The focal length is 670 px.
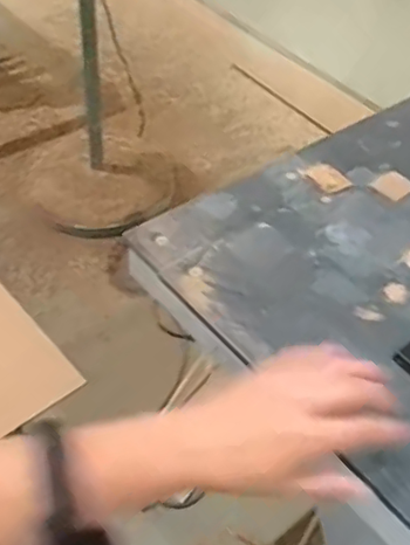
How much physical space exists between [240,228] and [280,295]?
0.095 metres

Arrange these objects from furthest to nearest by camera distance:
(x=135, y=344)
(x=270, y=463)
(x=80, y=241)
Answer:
(x=80, y=241)
(x=135, y=344)
(x=270, y=463)

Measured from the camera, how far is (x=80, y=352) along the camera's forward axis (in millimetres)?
1495

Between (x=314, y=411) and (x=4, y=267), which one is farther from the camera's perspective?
(x=4, y=267)

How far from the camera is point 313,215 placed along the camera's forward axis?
69.4cm

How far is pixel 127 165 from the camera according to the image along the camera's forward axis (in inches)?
73.37

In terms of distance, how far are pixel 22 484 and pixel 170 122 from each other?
1751mm

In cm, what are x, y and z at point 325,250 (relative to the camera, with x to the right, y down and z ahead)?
(11.9, -2.2, 66.0)

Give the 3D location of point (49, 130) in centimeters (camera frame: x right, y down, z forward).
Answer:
(-46.1, -42.4, 198.1)

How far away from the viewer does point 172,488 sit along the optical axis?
0.425m

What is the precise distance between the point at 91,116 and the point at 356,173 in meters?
1.016

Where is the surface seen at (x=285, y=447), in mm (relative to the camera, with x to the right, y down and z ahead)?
(50, 108, 420)

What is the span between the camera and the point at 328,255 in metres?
0.656

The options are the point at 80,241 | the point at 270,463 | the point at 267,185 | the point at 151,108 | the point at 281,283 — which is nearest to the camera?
the point at 270,463

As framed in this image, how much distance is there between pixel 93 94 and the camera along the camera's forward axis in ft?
5.096

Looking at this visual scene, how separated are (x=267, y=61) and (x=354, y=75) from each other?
308mm

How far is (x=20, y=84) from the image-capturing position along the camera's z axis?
2120mm

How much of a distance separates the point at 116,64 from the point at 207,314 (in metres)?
1.785

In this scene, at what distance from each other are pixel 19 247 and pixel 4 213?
133mm

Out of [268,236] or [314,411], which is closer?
[314,411]

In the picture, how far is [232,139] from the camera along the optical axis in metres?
2.025

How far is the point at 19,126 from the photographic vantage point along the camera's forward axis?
1988 mm

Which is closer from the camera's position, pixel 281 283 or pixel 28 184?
pixel 281 283
